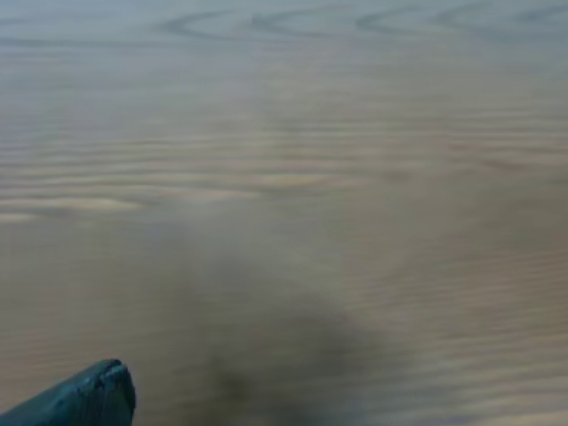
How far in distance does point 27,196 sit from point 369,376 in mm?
242

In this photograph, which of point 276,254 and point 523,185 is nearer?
point 276,254

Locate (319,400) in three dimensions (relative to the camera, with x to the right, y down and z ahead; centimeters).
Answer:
(1.7, 8.8, 22.4)

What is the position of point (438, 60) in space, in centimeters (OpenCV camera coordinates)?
(14.9, -14.7, 44.4)

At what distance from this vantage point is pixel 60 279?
280mm

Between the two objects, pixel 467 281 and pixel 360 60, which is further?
pixel 360 60

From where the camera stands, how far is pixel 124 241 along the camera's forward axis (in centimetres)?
29.8

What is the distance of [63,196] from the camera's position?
32.7cm

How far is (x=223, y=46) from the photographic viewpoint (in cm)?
46.4

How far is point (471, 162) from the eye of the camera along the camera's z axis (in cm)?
34.1

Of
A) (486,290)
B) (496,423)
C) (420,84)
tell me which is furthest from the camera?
(420,84)

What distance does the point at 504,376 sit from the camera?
0.226 m

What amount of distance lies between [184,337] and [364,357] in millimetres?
92

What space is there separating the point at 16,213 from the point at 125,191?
6.2cm

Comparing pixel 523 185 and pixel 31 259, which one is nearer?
pixel 31 259

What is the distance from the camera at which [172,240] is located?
298 mm

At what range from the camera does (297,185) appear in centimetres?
32.8

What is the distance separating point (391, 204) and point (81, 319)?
191 millimetres

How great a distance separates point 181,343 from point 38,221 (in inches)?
5.09

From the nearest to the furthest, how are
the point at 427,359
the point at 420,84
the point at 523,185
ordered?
the point at 427,359, the point at 523,185, the point at 420,84

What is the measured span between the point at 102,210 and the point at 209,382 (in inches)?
5.49

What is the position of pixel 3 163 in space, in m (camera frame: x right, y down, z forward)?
(-0.186, -0.033, 0.351)

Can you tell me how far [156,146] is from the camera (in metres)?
0.361
